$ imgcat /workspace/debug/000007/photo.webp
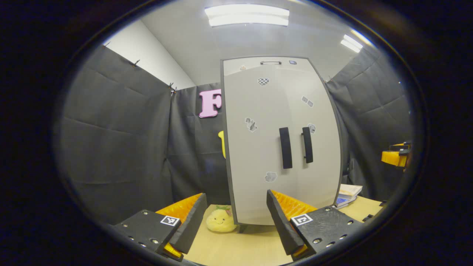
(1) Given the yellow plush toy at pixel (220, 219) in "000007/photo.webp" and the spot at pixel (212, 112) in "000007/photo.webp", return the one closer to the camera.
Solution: yellow plush toy at pixel (220, 219) in "000007/photo.webp"
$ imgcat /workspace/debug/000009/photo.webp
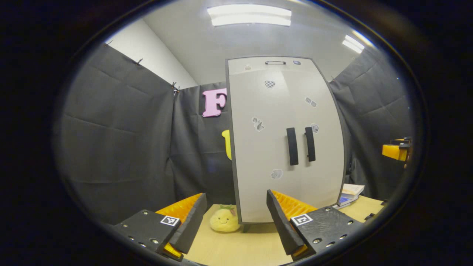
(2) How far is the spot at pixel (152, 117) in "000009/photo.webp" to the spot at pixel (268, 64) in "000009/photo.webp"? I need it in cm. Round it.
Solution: 111
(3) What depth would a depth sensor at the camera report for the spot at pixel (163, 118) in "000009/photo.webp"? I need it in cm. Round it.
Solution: 109
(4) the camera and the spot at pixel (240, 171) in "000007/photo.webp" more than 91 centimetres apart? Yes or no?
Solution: No.
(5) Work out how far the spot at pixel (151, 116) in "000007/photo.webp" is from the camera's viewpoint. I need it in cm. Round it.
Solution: 94
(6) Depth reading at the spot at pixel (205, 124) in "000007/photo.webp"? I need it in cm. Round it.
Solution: 118
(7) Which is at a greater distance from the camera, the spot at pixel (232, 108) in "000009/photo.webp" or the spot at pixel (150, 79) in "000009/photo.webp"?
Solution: spot at pixel (150, 79) in "000009/photo.webp"
